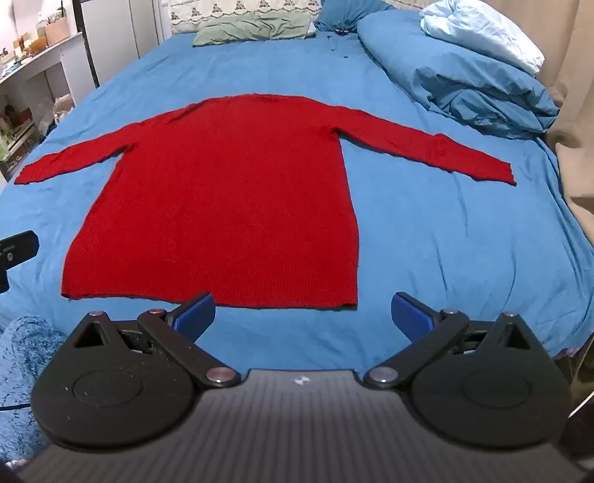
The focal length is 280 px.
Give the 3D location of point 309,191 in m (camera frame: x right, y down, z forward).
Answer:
(0.014, -0.070, 0.439)

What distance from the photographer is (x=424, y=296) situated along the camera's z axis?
32.8cm

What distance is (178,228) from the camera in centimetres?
38.3

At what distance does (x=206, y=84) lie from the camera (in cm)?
80.2

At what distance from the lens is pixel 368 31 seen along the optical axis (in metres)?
0.955

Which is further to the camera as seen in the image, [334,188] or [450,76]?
[450,76]

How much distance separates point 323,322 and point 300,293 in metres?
0.046

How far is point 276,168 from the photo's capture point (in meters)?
0.474

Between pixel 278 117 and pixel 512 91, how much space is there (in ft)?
2.239

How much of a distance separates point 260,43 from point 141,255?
4.431 ft

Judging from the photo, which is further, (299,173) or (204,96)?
(204,96)

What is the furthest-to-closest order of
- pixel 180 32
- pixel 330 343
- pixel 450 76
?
1. pixel 180 32
2. pixel 450 76
3. pixel 330 343

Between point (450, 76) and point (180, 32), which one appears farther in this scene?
point (180, 32)

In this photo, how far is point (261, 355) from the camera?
0.280 m

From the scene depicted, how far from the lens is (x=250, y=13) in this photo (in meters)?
1.317

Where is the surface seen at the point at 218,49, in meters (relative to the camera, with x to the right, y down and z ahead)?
(-0.425, -0.960, 1.147)

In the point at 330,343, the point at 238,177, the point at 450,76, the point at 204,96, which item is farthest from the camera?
the point at 204,96

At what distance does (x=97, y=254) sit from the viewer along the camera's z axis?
0.350m

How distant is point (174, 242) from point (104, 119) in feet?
2.181

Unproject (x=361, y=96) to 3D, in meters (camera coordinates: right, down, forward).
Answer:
(0.173, -0.400, 0.709)

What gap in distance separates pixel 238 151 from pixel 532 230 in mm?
605

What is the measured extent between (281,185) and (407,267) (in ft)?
0.772

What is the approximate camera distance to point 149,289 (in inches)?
12.68
